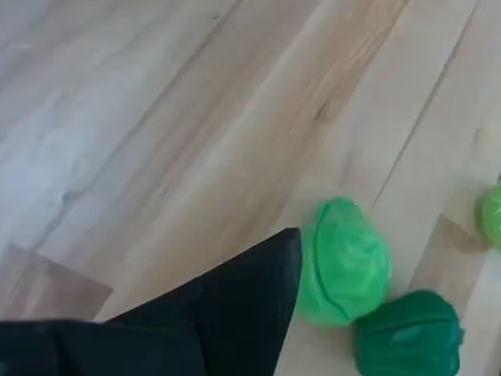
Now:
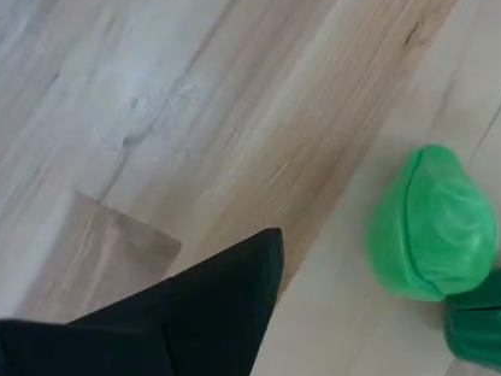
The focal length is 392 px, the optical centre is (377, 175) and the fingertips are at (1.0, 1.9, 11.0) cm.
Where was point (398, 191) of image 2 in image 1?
[310, 232]
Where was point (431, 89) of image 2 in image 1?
[338, 154]
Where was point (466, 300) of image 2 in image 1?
[371, 324]
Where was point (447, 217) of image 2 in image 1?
[349, 251]
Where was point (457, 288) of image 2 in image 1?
[360, 309]
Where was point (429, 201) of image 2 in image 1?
[334, 239]
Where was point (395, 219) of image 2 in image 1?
[308, 254]
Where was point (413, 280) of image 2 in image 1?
[324, 303]
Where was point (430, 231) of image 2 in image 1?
[336, 264]
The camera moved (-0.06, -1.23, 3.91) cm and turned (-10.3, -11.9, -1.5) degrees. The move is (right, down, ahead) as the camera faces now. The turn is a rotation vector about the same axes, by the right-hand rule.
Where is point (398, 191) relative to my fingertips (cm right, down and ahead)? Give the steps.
Match in image 1: (310, 232)
Lens distortion: small
Without the rotation = (310, 232) rotated by (10.3, 11.9, 1.5) degrees = (392, 160)
Shift in y = 160 − 191 = -31 px
Pixels from centre = 160 − 175 = -15 px
Depth = (focal length × move down − pixels from centre × move ahead) ÷ shift = (392 × (-1.23) − (-15) × 3.91) ÷ (-31) = (-482.16 − (-58.65)) ÷ (-31) = -423.51 ÷ (-31) = 13.7 cm
Right of the camera = (x − centre x) × depth ÷ focal length = (398 − 377) × 13.7 ÷ 392 = 0.7 cm
Down from the camera = (y − centre y) × depth ÷ focal length = (191 − 175) × 13.7 ÷ 392 = 0.6 cm
From the fingertips = (right, down, depth) − fingertips = (0.7, 0.6, 13.7) − (1.0, 1.9, 11.0) = (-0.3, -1.3, 2.7) cm
Would the fingertips close on that exact spot? no
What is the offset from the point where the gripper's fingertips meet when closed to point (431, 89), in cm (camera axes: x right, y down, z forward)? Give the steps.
Match in image 1: (338, 154)
Lens distortion: small
Without the rotation = (338, 154) rotated by (10.3, 11.9, 1.5) degrees = (422, 82)
Shift in x = 422 − 431 = -9 px, too small to triangulate
Depth by eye ≈ 17.5 cm
Right of the camera = (x − centre x) × depth ÷ focal length = (431 − 377) × 17.5 ÷ 392 = 2.4 cm
Down from the camera = (y − centre y) × depth ÷ focal length = (89 − 175) × 17.5 ÷ 392 = -3.8 cm
From the fingertips = (right, down, depth) − fingertips = (2.4, -3.8, 17.5) − (1.0, 1.9, 11.0) = (1.4, -5.7, 6.5) cm
Would the fingertips close on that exact spot? no
